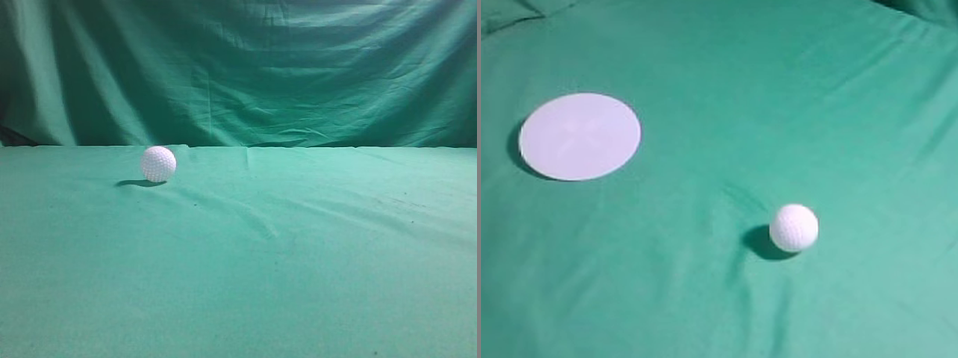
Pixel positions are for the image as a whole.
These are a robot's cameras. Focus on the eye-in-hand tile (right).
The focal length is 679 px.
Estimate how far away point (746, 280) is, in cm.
55.2
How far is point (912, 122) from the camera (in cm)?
67.9
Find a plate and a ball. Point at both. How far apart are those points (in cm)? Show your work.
Plate: pixel (579, 135), depth ≈ 68.8 cm
Ball: pixel (796, 228), depth ≈ 54.4 cm
Gap in the image plane ≈ 23.1 cm
Depth gap = 68.8 - 54.4 = 14.4 cm
Straight-line distance = sqrt(gap in the image plane^2 + depth gap^2) = sqrt(23.1^2 + 14.4^2) = 27.2 cm
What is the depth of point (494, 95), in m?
0.76
